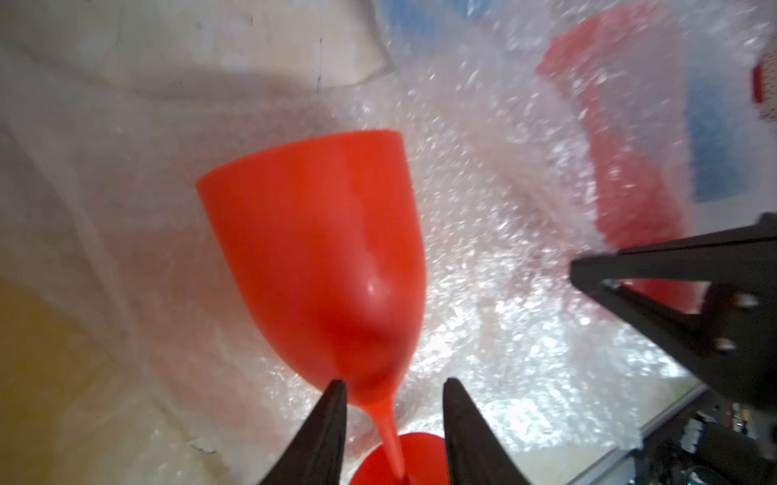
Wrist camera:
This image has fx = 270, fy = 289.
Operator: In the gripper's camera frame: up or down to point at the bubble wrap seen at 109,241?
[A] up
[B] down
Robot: [A]
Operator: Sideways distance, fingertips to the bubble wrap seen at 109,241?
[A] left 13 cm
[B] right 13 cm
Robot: [A]
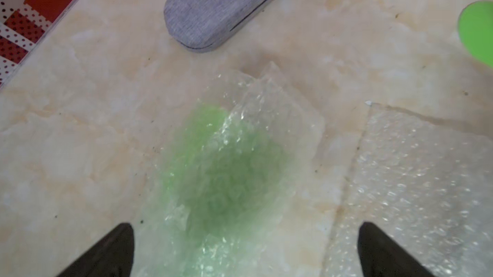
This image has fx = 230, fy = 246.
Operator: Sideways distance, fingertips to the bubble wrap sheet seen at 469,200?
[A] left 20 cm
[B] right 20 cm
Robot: [B]
